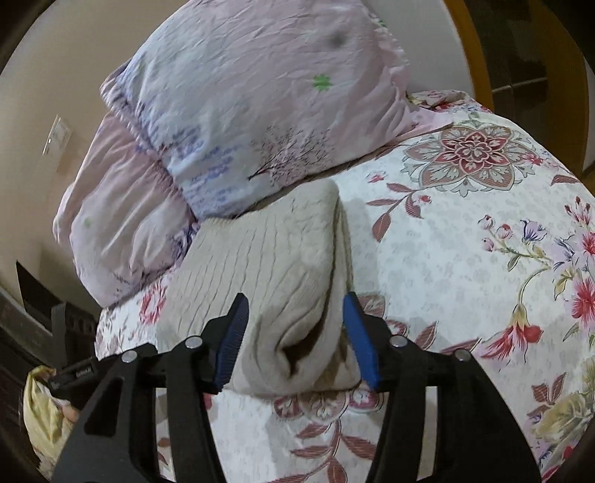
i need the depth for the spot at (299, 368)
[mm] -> Its depth is about 134 mm.
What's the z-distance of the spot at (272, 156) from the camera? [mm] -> About 313 mm.
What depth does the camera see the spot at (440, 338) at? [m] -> Its depth is about 0.13 m.
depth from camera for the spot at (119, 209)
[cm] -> I'd estimate 34 cm.
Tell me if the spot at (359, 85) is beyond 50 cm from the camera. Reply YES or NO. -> NO.
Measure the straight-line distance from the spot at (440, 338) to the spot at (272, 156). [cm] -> roughly 30 cm
